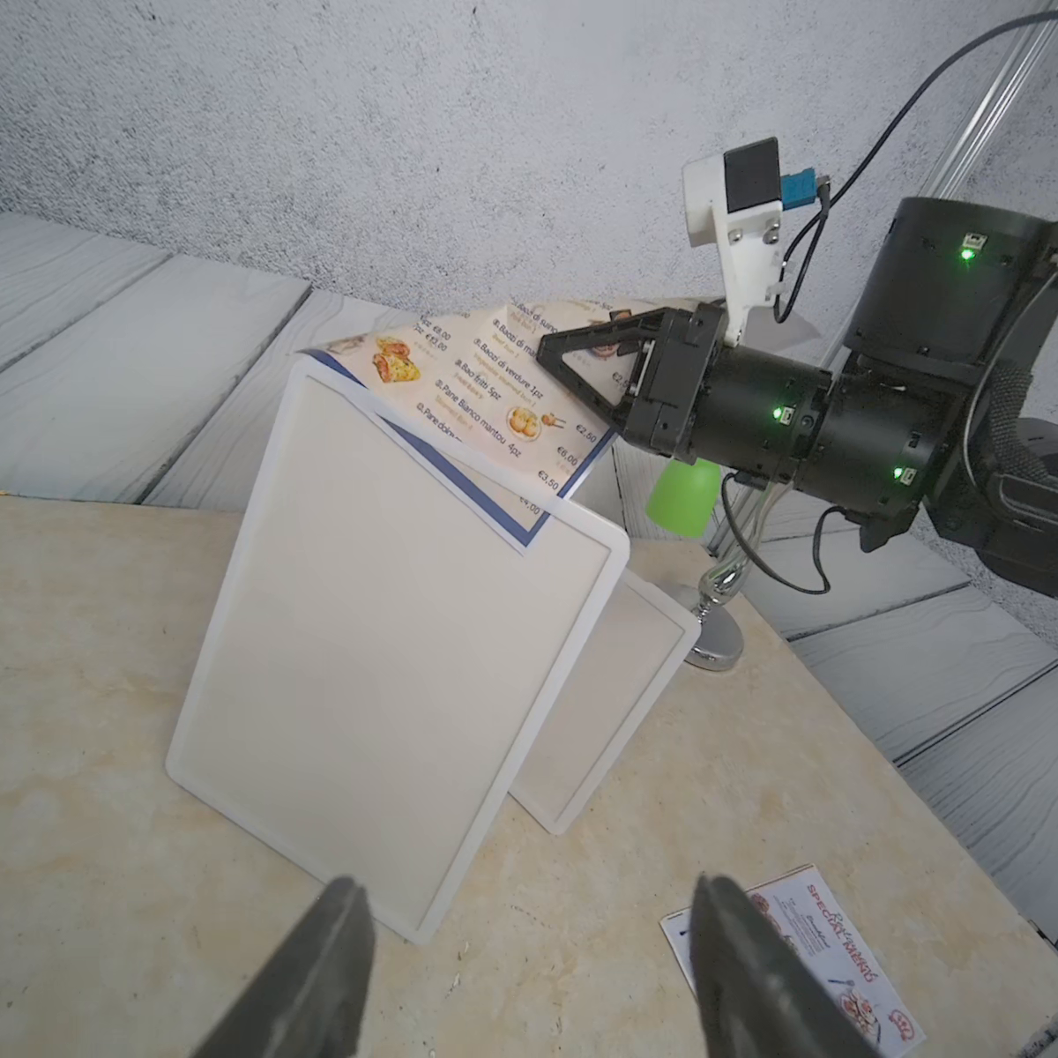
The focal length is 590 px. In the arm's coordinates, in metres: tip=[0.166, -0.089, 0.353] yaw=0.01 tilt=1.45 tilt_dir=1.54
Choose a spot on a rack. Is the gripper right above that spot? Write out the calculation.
Rack: pixel (398, 595)
Going straight down, the gripper lands: below the image
Error right in the image ≈ -0.025 m
Error up in the image ≈ 0.225 m
Image right, in the arm's axes = (cos(yaw), sin(yaw)) = (cos(0.01), sin(0.01)) = (1.000, 0.010)
Image up, in the arm's axes = (-sin(yaw), cos(yaw)) = (-0.010, 1.000)
Move = error right × image right + error up × image up = -0.025 × (1.000, 0.010) + 0.225 × (-0.010, 1.000) = (-0.027, 0.225) m
Target = tip + move = (0.166, -0.089) + (-0.027, 0.225) = (0.139, 0.136) m
Distance to move = √((-0.027)² + 0.225²) = 0.227 m
Lined up (within 0.02 m)? 0.227 ≥ 0.02, so no
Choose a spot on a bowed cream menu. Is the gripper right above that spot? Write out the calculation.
Bowed cream menu: pixel (473, 391)
Going straight down, the gripper lands: below the image
Error right in the image ≈ -0.016 m
Error up in the image ≈ 0.269 m
Image right, in the arm's axes = (cos(yaw), sin(yaw)) = (cos(0.01), sin(0.01)) = (1.000, 0.010)
Image up, in the arm's axes = (-sin(yaw), cos(yaw)) = (-0.010, 1.000)
Move = error right × image right + error up × image up = -0.016 × (1.000, 0.010) + 0.269 × (-0.010, 1.000) = (-0.019, 0.269) m
Target = tip + move = (0.166, -0.089) + (-0.019, 0.269) = (0.147, 0.180) m
Distance to move = √((-0.019)² + 0.269²) = 0.270 m
Lined up (within 0.02 m)? 0.270 ≥ 0.02, so no
